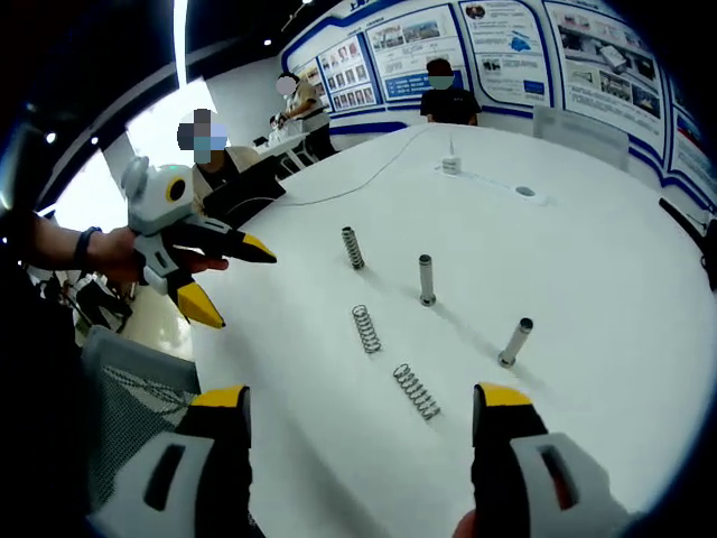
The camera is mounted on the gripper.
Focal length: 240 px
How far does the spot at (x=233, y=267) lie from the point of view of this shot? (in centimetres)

39.3 centimetres

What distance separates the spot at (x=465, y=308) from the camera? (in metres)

0.219 metres

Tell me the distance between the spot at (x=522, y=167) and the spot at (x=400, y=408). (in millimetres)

569 millimetres

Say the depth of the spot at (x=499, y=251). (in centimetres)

26.1 centimetres

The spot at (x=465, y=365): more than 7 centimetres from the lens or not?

Yes

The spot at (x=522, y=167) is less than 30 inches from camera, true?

Yes

